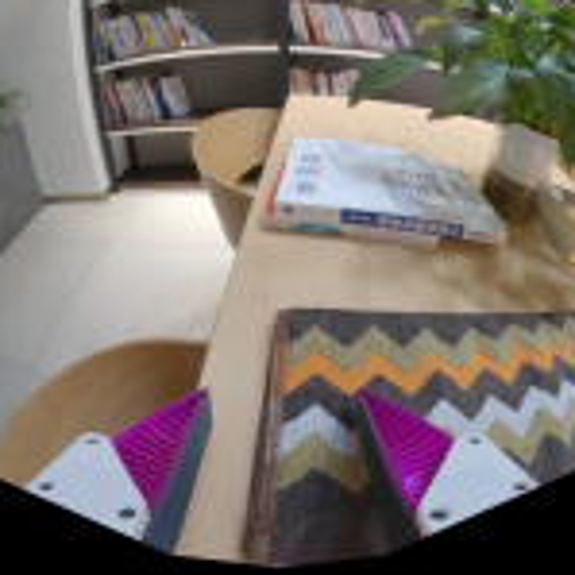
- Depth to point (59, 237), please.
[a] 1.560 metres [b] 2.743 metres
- a
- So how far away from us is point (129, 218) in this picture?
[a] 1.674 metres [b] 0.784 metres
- a
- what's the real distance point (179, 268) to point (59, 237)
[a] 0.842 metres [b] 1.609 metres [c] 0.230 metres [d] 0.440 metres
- a
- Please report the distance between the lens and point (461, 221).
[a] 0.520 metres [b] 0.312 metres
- b
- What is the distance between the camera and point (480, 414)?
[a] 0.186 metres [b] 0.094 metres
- a
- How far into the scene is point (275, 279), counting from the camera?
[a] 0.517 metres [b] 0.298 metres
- b
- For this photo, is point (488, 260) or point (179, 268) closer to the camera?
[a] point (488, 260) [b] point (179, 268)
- a
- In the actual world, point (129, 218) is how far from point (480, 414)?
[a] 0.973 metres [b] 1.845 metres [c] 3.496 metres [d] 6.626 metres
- b
